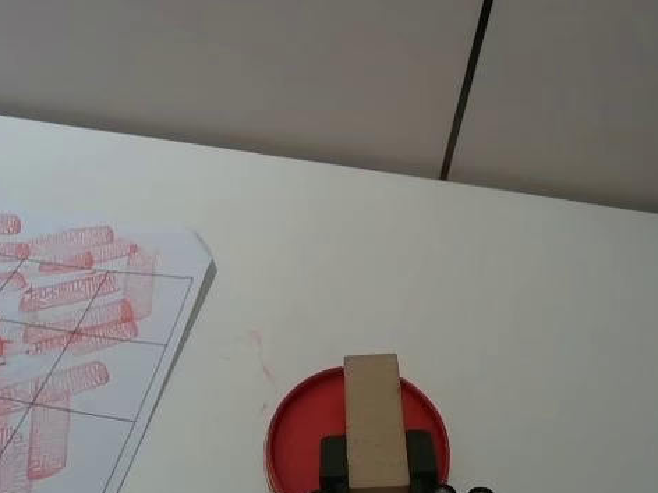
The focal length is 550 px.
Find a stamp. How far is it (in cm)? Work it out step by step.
Pixel: (377, 429)
Opposite edges: (346, 438), (405, 435)
Size in the image = √((405 − 346)² + (438 − 435)²) = 59 px
Real size ≈ 1.8 cm
Depth = focal length × real size / size in the image = 550 × 1.8 / 59 = 16.8 cm
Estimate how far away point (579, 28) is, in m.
0.266
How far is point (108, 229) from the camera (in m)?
0.249
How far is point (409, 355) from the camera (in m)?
0.230
